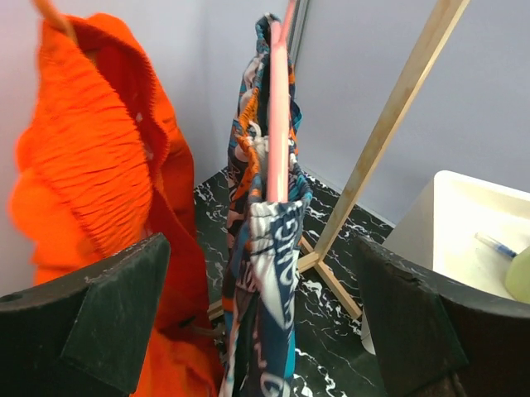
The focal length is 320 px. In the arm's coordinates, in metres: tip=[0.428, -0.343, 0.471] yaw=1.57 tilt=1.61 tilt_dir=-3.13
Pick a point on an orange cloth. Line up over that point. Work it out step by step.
Orange cloth: at (103, 155)
Spot straight below the gripper: (259, 257)
Offset right in the image ≈ -0.074 m
Offset up in the image ≈ 0.026 m
Image right, in the arm's axes = (cos(yaw), sin(yaw)) = (cos(1.57), sin(1.57)) = (0.001, 1.000)
Image up, in the arm's axes = (-sin(yaw), cos(yaw)) = (-1.000, 0.001)
Move = offset right × image right + offset up × image up = -0.074 × (0.001, 1.000) + 0.026 × (-1.000, 0.001) = (-0.026, -0.074) m
Goal = tip + move = (0.428, -0.343) + (-0.026, -0.074) = (0.402, -0.417) m
Length of the move = √((-0.026)² + (-0.074)²) = 0.078 m
Already lined up (within 0.02 m)? 0.078 ≥ 0.02, so no
